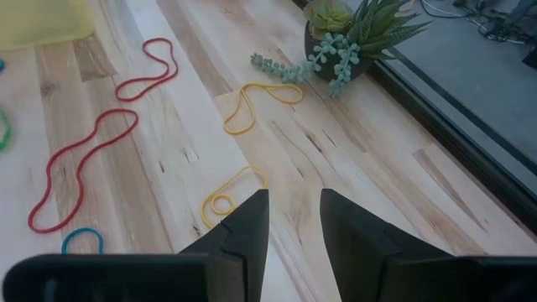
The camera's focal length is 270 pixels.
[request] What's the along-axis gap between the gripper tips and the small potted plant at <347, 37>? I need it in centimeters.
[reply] Around 24.2 cm.
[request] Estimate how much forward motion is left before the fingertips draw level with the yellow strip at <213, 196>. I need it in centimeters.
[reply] Around 13.6 cm.
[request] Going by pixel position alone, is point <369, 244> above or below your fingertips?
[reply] Below.
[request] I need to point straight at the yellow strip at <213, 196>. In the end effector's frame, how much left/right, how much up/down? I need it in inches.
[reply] Left 2.6 in; down 3.0 in.
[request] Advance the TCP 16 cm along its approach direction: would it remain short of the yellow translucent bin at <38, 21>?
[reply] Yes.
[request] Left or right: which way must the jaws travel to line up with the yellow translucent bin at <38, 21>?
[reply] Left.
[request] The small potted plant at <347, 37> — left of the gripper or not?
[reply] No.
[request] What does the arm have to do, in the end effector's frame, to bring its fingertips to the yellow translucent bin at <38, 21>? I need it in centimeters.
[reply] Left 29.5 cm; up 9.0 cm; forward 27.1 cm.
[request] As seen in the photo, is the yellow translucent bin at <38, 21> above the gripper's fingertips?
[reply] Yes.
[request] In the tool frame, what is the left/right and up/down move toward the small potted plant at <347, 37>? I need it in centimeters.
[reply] Right 7.8 cm; up 7.0 cm.
